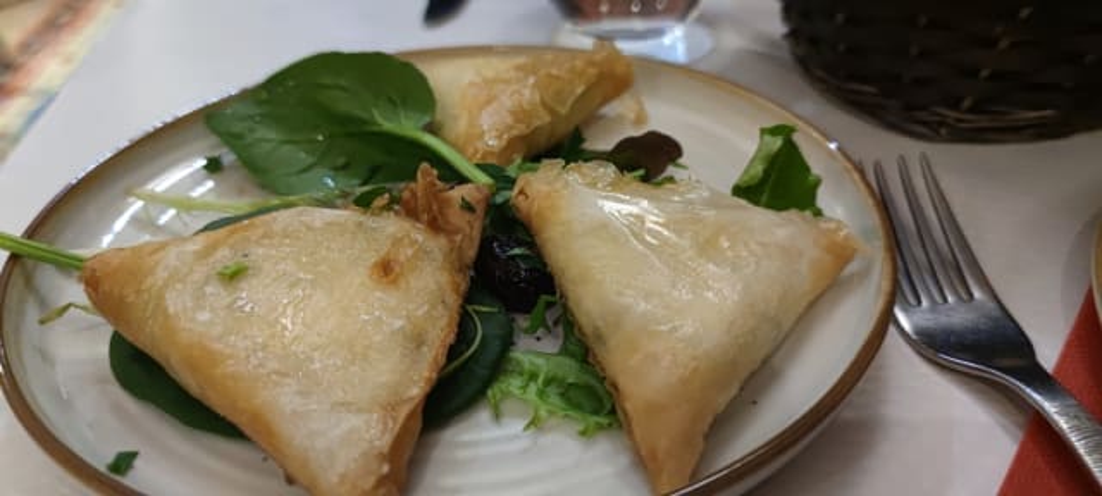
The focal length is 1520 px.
Judging by the image, how wide do you think the green herb flake at (779, 174) is? Roughly is fine.
Answer:
1 inch.
what depth is the golden phyllo pastry at (520, 99) at
Roughly is fine.
Answer:
18 inches.
Measure the salad greens at (338, 124) to the green herb flake at (779, 174), straight line. Roughly is fine.
Answer:
5 inches.
